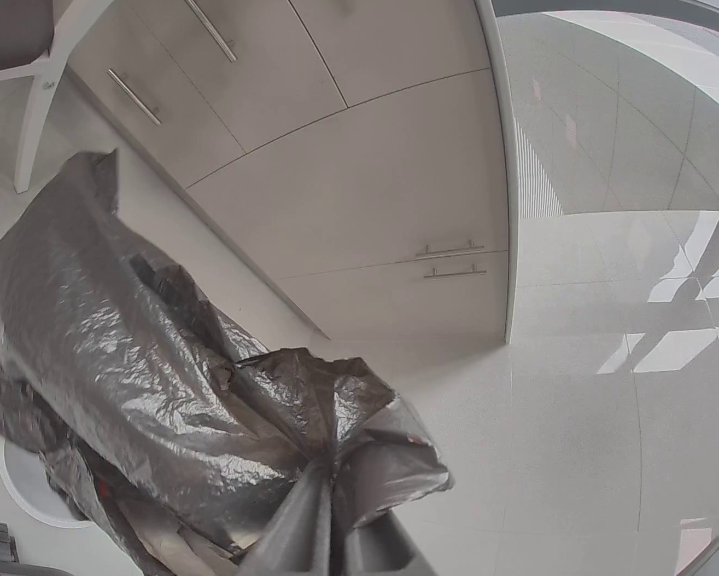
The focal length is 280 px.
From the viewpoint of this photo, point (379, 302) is 85.6 cm away.
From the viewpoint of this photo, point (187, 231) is 71.0 cm away.
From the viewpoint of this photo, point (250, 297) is 91.3 cm away.
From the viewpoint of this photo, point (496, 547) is 52.9 cm away.
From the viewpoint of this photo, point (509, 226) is 54.1 cm away.
